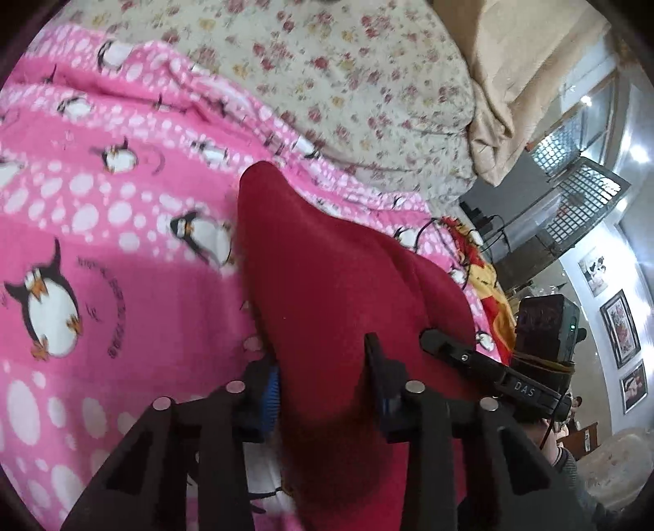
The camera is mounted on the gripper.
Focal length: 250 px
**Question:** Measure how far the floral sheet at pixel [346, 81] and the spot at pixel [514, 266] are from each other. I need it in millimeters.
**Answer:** 1606

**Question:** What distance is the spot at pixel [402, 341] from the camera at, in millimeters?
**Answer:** 160

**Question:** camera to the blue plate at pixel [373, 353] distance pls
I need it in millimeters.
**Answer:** Not visible

